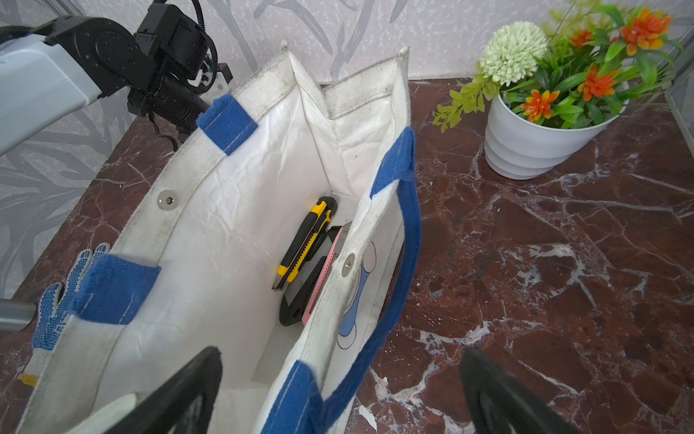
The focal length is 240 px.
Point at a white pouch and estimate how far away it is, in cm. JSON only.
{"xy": [290, 142], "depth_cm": 26.6}
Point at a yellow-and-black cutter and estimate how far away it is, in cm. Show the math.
Position in the image: (321, 214)
Opposite edges: (274, 289), (331, 197)
Span in the image = sqrt((331 - 274)^2 + (289 - 197)^2) = 108 px
Physical span: about 15.6 cm
Distance from the camera = focal length * physical span / span in the image = 240 * 15.6 / 108 = 34.7 cm
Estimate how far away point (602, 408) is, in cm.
25.2
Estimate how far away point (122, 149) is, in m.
0.611
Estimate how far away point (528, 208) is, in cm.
35.3
